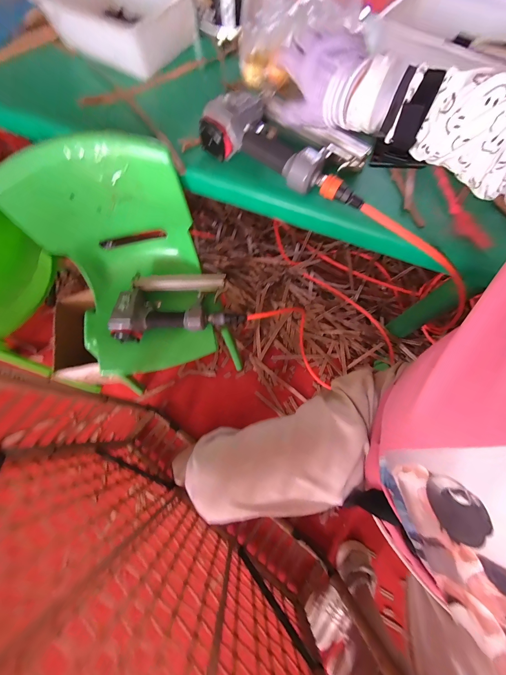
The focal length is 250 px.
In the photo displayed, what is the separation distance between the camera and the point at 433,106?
0.25 metres

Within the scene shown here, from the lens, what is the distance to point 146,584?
1.174 feet

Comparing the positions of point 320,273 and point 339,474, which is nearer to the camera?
point 339,474

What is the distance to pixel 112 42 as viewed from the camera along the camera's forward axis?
0.46 metres

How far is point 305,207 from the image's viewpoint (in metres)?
0.40

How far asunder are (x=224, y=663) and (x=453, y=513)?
1.312 ft

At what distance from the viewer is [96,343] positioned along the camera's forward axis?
1.800ft

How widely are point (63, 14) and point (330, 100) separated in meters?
0.57

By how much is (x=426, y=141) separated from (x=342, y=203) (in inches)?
4.64

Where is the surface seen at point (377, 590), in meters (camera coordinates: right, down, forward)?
(0.326, 0.662, 0.653)

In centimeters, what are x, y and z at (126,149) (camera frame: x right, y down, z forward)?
(-19.4, -28.7, 38.3)

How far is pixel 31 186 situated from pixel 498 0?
85.1 cm

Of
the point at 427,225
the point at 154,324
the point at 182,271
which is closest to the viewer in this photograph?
the point at 427,225

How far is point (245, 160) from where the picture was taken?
0.40m

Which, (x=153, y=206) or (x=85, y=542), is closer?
(x=85, y=542)

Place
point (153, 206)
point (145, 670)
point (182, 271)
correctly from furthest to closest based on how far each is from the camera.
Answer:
point (182, 271) → point (153, 206) → point (145, 670)

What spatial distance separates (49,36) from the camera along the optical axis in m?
0.52

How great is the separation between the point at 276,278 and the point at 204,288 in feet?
1.16

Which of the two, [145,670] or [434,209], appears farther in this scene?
[434,209]

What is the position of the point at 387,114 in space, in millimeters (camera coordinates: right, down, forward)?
(148, -246, 275)

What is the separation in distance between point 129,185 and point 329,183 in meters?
0.34

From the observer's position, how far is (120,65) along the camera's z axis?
1.639ft

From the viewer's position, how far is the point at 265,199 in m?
0.42
